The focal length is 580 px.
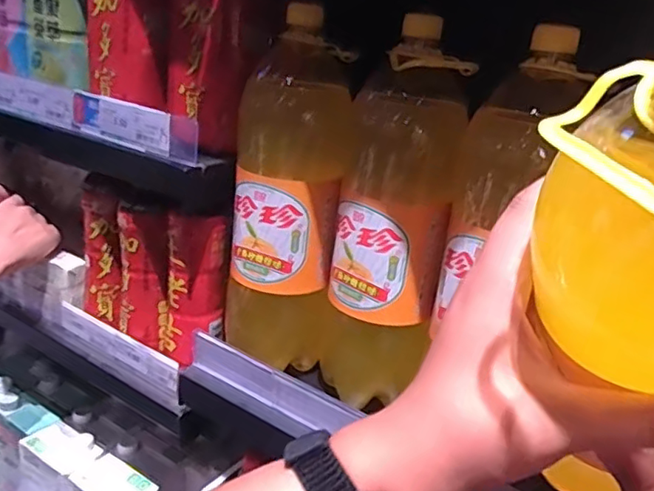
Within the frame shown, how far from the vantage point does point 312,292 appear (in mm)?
539

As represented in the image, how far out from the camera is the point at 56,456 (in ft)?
2.54

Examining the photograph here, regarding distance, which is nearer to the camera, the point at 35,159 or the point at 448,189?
the point at 448,189

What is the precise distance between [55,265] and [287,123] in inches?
15.37

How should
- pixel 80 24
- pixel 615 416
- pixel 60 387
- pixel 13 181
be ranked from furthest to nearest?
pixel 60 387, pixel 13 181, pixel 80 24, pixel 615 416

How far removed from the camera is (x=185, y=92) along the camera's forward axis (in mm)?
544

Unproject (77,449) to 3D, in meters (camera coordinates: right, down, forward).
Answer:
(-0.333, 0.272, 0.782)

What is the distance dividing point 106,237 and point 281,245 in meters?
0.24

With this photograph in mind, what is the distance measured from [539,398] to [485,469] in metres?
0.04

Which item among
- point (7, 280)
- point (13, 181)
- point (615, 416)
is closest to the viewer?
point (615, 416)

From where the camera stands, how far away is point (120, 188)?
60.1 centimetres

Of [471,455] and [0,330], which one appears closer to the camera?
[471,455]

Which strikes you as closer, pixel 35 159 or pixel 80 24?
pixel 80 24

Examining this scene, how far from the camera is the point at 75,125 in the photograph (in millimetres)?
599

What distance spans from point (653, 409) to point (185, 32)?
0.47 m

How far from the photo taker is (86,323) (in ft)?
2.30

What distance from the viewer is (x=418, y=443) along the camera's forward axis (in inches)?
10.07

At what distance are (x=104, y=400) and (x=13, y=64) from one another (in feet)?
1.57

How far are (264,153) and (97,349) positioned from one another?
0.34m

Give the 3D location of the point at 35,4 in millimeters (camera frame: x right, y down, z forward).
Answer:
(-301, -249, 597)

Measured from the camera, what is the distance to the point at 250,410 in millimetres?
536

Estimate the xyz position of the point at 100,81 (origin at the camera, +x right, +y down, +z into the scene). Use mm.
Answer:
(-226, -163, 578)

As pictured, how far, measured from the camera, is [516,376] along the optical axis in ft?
0.82
